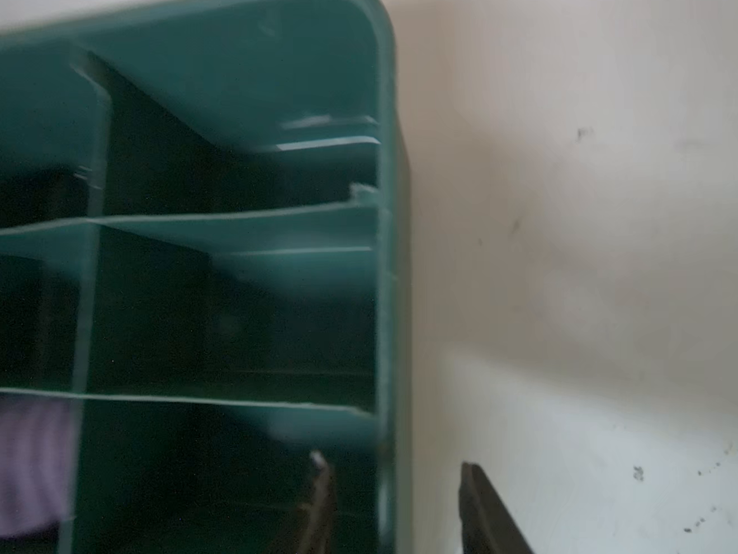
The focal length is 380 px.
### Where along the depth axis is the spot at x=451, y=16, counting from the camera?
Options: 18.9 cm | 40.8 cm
18.9 cm

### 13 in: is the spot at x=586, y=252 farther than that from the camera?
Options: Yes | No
No

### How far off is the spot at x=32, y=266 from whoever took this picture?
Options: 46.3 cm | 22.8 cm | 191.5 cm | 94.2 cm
22.8 cm

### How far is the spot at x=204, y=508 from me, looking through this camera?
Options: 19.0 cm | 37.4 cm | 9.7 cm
19.0 cm

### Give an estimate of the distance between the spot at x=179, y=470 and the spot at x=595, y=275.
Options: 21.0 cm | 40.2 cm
21.0 cm

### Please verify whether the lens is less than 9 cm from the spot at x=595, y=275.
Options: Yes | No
No

